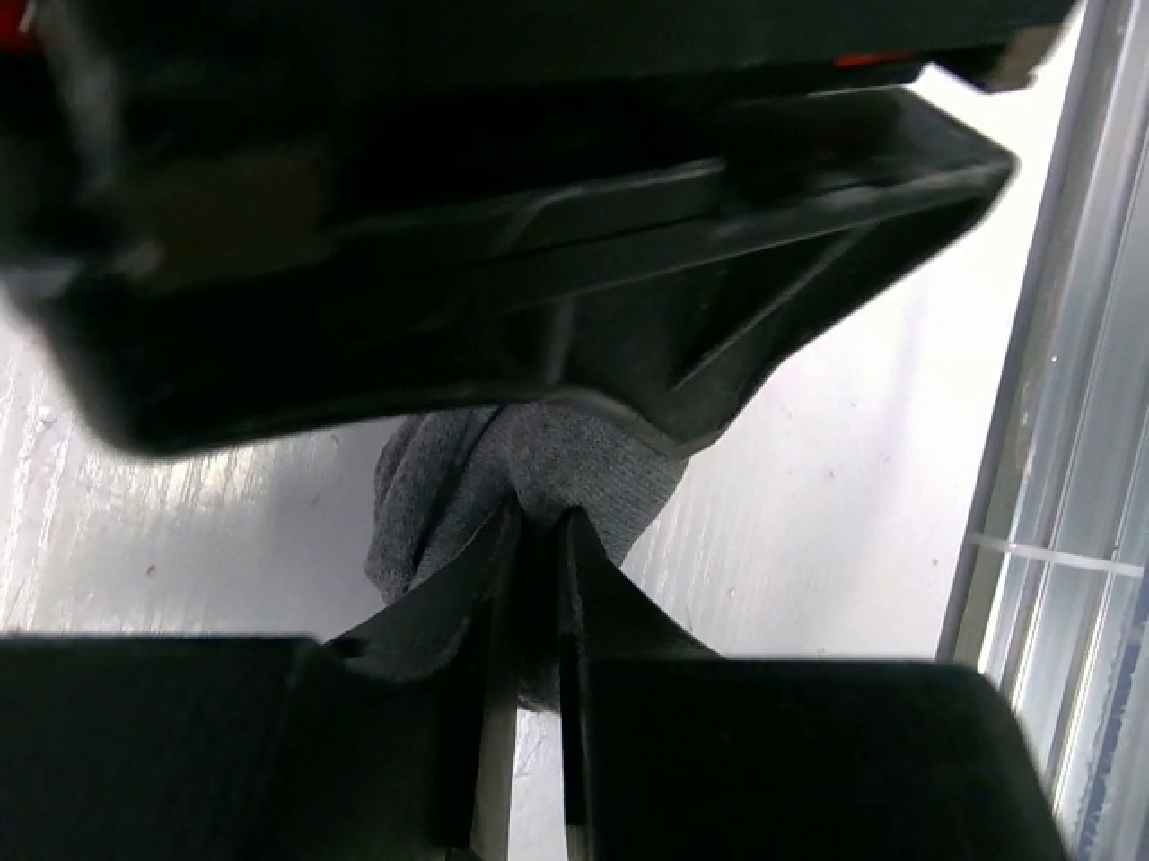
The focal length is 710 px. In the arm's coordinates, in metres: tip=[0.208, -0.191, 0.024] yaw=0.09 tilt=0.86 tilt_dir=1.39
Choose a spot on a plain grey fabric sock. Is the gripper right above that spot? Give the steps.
Plain grey fabric sock: pixel (449, 467)
Spot straight below the gripper: (521, 502)
Offset right in the image ≈ -0.020 m
Offset up in the image ≈ 0.012 m
Image right, in the arm's axes = (cos(yaw), sin(yaw)) = (cos(0.09), sin(0.09)) = (0.996, 0.090)
Image up, in the arm's axes = (-sin(yaw), cos(yaw)) = (-0.090, 0.996)
Move = offset right × image right + offset up × image up = -0.020 × (0.996, 0.090) + 0.012 × (-0.090, 0.996) = (-0.021, 0.010) m
Target = tip + move = (0.208, -0.191) + (-0.021, 0.010) = (0.187, -0.181) m
Distance to move = √((-0.021)² + 0.010²) = 0.023 m
Lined up (within 0.02 m)? 0.023 ≥ 0.02, so no
